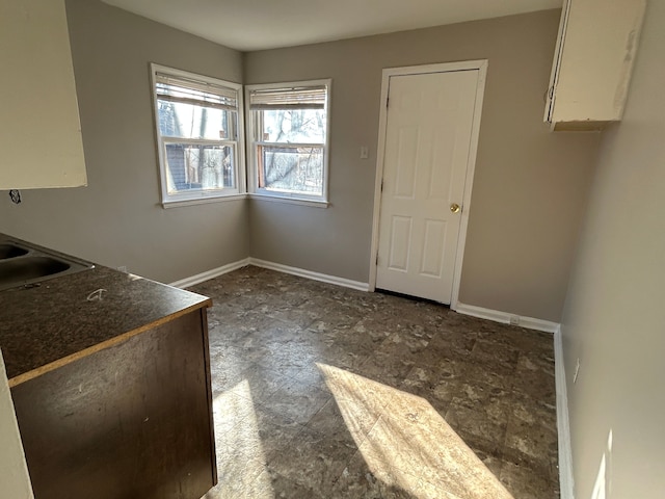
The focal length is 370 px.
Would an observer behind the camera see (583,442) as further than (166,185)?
No

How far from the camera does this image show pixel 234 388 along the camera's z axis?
2.23 metres

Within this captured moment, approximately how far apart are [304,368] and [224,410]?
597 mm

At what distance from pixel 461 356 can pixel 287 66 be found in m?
3.22

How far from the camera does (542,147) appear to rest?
280 cm

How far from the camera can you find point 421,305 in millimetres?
3523

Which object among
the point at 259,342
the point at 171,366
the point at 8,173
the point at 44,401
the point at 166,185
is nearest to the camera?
the point at 8,173

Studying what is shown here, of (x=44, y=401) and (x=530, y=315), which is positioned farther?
(x=530, y=315)

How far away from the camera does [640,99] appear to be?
1.50m

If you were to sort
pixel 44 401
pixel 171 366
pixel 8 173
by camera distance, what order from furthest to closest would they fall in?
pixel 171 366 > pixel 44 401 > pixel 8 173

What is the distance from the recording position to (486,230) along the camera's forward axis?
124 inches

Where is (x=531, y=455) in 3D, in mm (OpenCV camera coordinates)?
(966, 1002, 1789)

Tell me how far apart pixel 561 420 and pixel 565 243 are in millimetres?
1426

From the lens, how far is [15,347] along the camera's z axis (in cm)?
101

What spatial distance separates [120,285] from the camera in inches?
58.3

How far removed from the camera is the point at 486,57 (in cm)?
289

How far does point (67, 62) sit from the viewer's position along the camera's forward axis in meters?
0.63

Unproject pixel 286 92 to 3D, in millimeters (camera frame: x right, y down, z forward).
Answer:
(-488, -1660, 3885)

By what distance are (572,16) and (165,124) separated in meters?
3.15

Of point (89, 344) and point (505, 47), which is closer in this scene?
point (89, 344)

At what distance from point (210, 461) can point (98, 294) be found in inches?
32.1

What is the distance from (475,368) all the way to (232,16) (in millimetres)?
3214

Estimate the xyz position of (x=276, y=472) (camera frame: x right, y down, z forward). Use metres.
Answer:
(-0.25, 1.01, 1.67)
